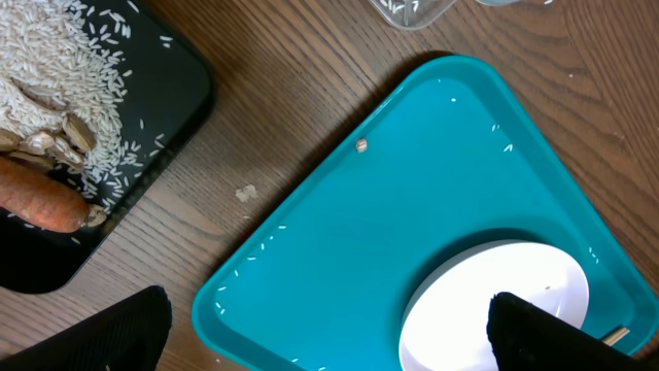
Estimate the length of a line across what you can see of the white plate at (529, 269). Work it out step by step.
Actual span: about 17.7 cm
Edges: (400, 351), (576, 261)
Span in pixels = sqrt((576 - 400)^2 + (351 - 261)^2) = 198 px
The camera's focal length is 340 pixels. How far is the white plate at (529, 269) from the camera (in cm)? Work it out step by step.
Depth = focal length * actual span / span in pixels = 340 * 17.7 / 198 = 30.4 cm
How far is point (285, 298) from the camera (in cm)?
28.4
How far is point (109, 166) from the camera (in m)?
0.219
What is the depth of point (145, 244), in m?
0.249
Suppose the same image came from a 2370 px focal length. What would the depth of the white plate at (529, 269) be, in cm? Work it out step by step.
Depth = focal length * actual span / span in pixels = 2370 * 17.7 / 198 = 211.9 cm
